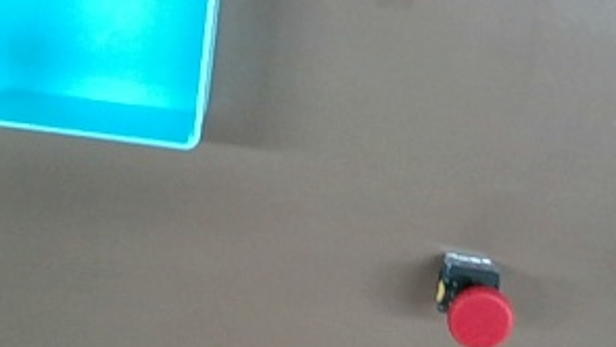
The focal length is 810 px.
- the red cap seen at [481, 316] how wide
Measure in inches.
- About 1.5 in.
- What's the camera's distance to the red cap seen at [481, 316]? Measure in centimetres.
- About 47.4 cm.
